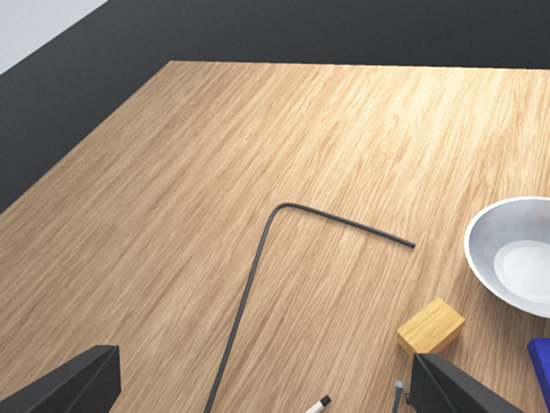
Next: the bolt at [397, 395] or pixel [96, 216], which is closer to the camera? Answer: the bolt at [397, 395]
Which one is less deep in the scene, pixel [76, 295] or the block at [430, 329]? Answer: the block at [430, 329]
Depth estimate for the bowl at [513, 252], please. Answer: approx. 37.2 cm
Estimate how far the bowl at [513, 252] lies from the bolt at [397, 395] in the physical scene. Answer: approx. 19.5 cm
pixel [365, 159] or pixel [325, 27] nearer to camera Answer: pixel [365, 159]
